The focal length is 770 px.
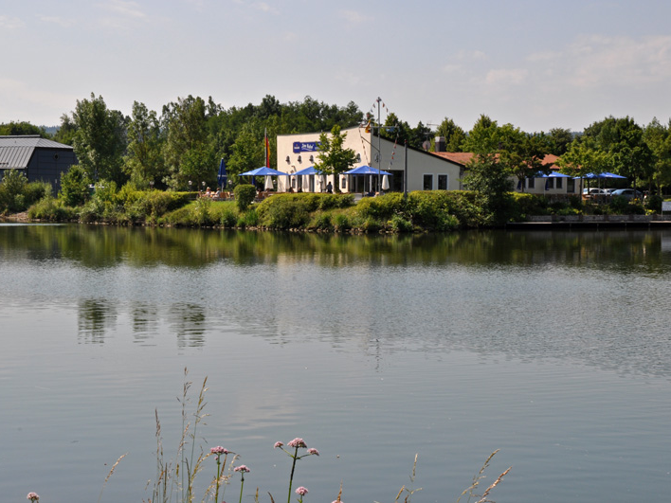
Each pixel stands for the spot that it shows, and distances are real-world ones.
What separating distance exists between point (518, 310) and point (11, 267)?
24.7 metres

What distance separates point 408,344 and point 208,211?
5820cm

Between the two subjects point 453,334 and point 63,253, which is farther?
point 63,253

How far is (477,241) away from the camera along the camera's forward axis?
5468 centimetres

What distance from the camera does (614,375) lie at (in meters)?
15.9

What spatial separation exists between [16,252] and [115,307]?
2337 cm

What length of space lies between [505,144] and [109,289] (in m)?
54.9

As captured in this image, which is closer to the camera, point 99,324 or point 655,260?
point 99,324

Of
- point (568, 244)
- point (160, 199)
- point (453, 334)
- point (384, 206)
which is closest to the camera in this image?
point (453, 334)

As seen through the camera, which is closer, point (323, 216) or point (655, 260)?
point (655, 260)

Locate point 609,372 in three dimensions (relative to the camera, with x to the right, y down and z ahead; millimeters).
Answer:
(5745, 2540, 16119)

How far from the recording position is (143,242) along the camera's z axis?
183 ft

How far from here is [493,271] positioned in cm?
3550

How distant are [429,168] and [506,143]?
8.41 m

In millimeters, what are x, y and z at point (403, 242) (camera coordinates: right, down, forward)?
(4736, -596, 53858)

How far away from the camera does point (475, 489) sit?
387 inches

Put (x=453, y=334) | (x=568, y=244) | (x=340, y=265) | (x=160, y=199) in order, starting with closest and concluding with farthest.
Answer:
(x=453, y=334) < (x=340, y=265) < (x=568, y=244) < (x=160, y=199)

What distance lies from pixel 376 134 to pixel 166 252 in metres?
32.2

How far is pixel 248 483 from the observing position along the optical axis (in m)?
10.0

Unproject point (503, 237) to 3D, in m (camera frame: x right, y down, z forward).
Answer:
(12.90, -1.09, 59.05)

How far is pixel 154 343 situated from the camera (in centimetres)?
1913

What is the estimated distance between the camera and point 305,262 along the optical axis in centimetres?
4001

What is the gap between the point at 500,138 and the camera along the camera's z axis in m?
76.7
